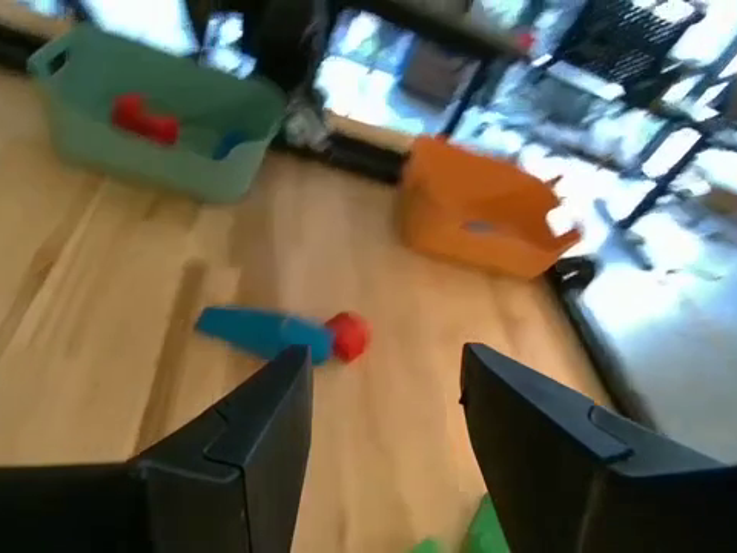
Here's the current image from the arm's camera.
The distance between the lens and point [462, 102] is 249 centimeters.
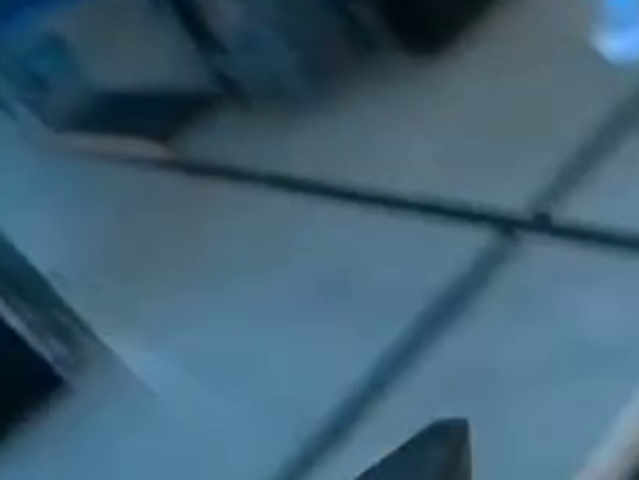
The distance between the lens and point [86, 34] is 472 centimeters.
